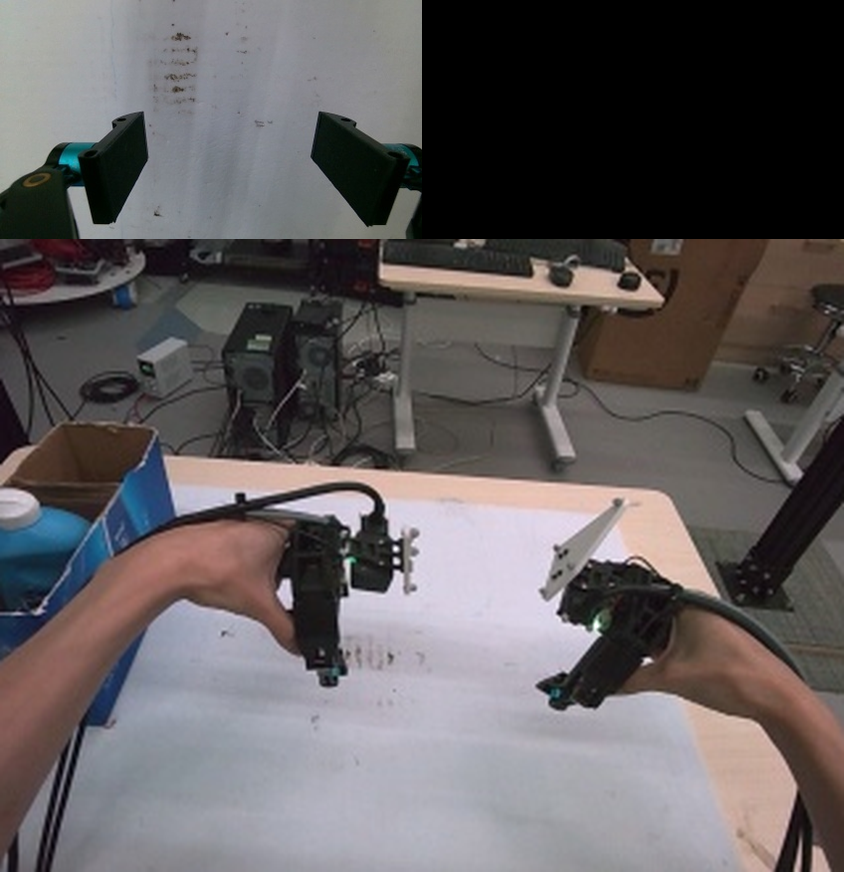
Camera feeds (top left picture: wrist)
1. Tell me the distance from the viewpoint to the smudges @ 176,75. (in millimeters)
194 millimeters
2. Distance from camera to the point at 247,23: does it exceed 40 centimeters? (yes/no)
no
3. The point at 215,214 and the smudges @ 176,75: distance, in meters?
0.145 meters
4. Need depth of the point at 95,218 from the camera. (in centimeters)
7.1 centimeters
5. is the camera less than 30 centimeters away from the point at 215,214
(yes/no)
yes
